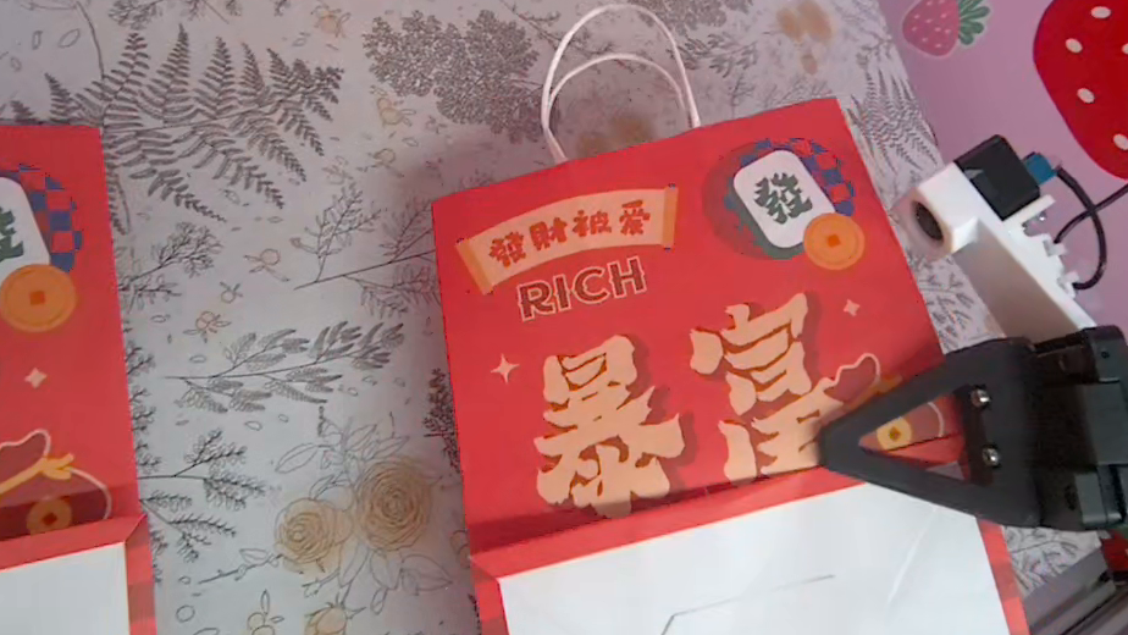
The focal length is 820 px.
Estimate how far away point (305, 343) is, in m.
0.389
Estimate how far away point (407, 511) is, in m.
0.386
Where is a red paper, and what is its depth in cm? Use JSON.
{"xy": [676, 290], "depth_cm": 33.8}
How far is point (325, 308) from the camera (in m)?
0.400
